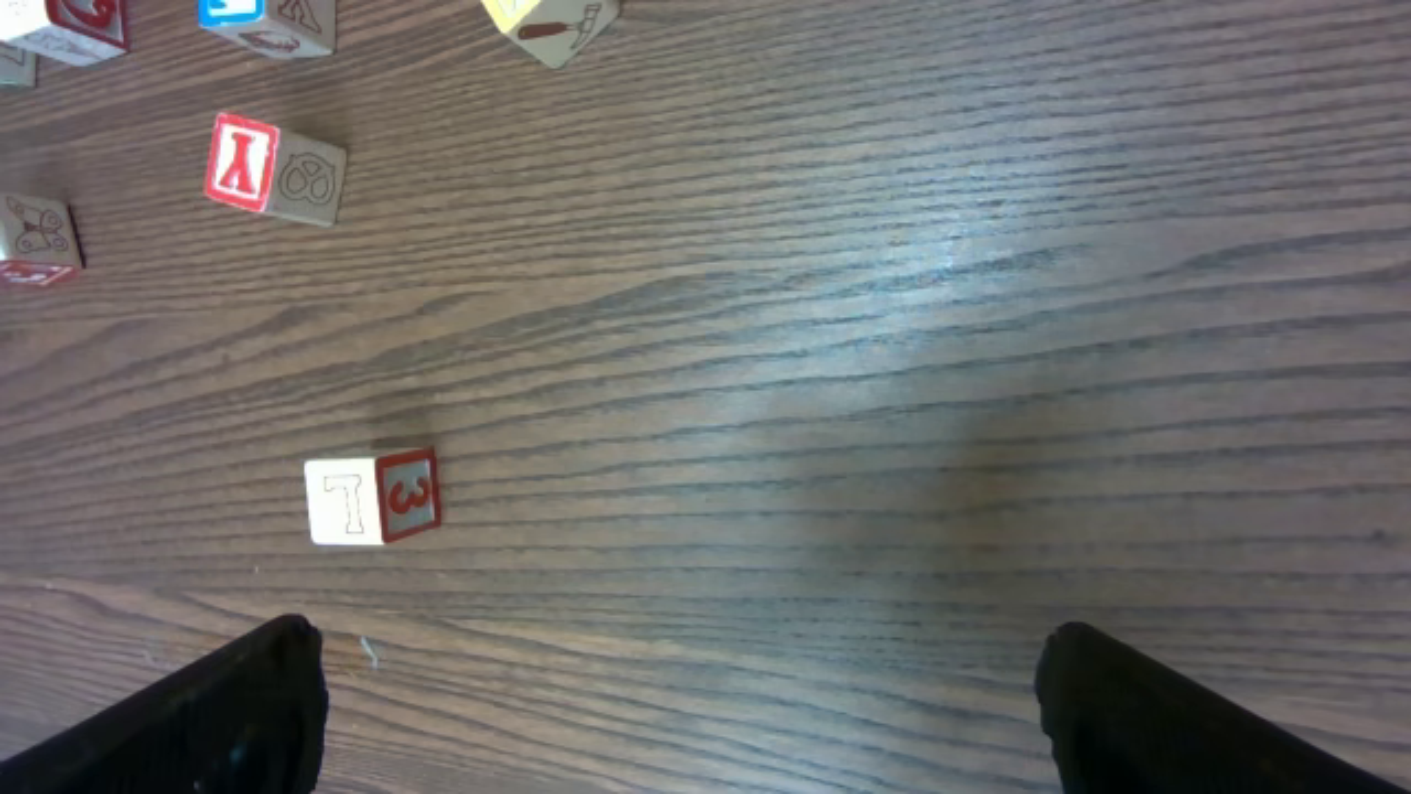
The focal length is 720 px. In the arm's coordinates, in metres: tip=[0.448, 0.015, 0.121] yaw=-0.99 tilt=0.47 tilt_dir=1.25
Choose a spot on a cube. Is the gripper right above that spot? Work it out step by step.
Cube: pixel (375, 495)
Going straight down, the gripper lands at: (828, 483)
Offset right in the image ~ -0.143 m
Offset up in the image ~ -0.008 m
Image right, in the arm's axes = (cos(yaw), sin(yaw)) = (cos(-0.99), sin(-0.99)) = (0.549, -0.836)
Image up, in the arm's axes = (-sin(yaw), cos(yaw)) = (0.836, 0.549)
Move = offset right * image right + offset up * image up = -0.143 * (0.549, -0.836) + (-0.008) * (0.836, 0.549) = (-0.085, 0.115) m
Target = tip + move = (0.448, 0.015) + (-0.085, 0.115) = (0.363, 0.130) m
Length of the move = sqrt((-0.085)**2 + 0.115**2) = 0.143 m
Lined up (within 0.02 m)? 0.143 >= 0.02, so no
